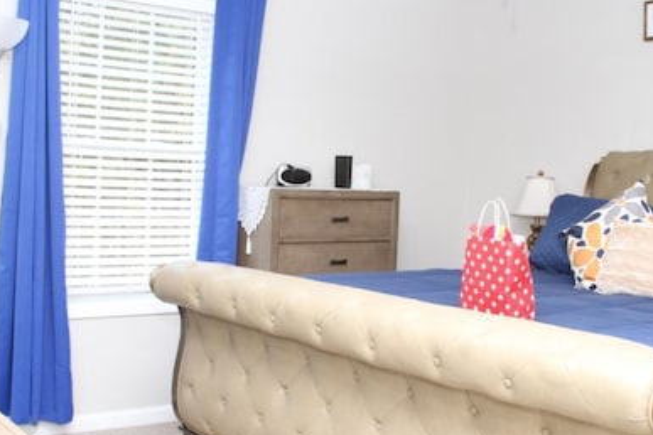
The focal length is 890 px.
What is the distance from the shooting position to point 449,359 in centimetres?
200

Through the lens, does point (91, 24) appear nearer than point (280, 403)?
No

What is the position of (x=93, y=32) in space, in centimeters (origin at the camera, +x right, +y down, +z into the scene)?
(-107, -85, 412)

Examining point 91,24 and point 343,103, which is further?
point 343,103

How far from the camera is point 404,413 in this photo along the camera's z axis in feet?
7.53

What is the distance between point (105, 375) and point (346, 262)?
1.30 meters

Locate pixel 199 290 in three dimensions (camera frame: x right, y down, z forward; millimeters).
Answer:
(-418, 243, 2928)

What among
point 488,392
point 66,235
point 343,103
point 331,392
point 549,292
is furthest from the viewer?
point 343,103

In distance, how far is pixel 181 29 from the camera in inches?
171

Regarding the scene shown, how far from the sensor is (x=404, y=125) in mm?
5199

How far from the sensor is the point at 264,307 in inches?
104

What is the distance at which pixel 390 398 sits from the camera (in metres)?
2.34

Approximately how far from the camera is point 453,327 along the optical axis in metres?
2.01

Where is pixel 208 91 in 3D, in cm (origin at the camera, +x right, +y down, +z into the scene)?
(-58, -62, 442)

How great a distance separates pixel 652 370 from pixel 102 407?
10.1 ft

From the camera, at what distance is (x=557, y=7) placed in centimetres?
504

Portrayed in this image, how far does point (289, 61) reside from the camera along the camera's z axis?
15.3 feet

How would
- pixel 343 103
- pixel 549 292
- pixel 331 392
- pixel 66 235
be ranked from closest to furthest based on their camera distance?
pixel 331 392, pixel 549 292, pixel 66 235, pixel 343 103

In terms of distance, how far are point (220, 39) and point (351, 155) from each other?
3.36ft

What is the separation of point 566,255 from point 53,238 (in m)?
2.23

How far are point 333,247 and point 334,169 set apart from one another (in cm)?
54

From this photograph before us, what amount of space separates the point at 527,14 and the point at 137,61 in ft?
7.57

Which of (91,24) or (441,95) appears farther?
(441,95)
